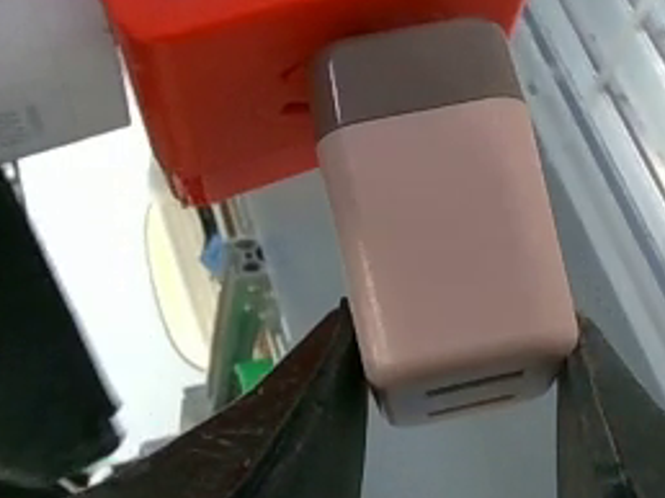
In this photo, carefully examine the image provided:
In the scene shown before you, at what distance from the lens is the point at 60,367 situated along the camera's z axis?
160mm

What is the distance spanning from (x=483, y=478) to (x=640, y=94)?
22.7cm

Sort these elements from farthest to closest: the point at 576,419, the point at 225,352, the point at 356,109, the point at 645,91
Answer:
the point at 225,352, the point at 645,91, the point at 356,109, the point at 576,419

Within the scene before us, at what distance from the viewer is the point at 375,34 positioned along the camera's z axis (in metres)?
0.135

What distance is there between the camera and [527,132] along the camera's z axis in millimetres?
130

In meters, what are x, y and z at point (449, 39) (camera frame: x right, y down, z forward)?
(0.016, -0.028, 0.135)

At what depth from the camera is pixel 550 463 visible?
396 millimetres

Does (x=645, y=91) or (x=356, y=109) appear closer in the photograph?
(x=356, y=109)

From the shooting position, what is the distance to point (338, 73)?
133 millimetres

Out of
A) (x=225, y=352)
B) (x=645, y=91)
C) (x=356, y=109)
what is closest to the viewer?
(x=356, y=109)

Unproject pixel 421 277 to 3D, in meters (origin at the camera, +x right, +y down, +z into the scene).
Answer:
(0.011, 0.003, 0.123)

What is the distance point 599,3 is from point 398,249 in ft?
0.705

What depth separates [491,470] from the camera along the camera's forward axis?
45.3 centimetres

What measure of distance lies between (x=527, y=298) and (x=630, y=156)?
20.0 cm

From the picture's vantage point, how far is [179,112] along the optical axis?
0.460 feet

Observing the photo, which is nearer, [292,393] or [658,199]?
[292,393]

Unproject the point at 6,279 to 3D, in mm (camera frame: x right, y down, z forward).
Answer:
(-50, 5, 170)

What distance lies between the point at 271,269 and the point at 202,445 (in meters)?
0.698

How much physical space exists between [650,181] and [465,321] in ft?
0.641

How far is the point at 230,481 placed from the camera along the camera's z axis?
3.45 inches

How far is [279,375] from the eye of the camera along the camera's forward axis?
116 millimetres

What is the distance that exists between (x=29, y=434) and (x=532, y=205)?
0.260 ft
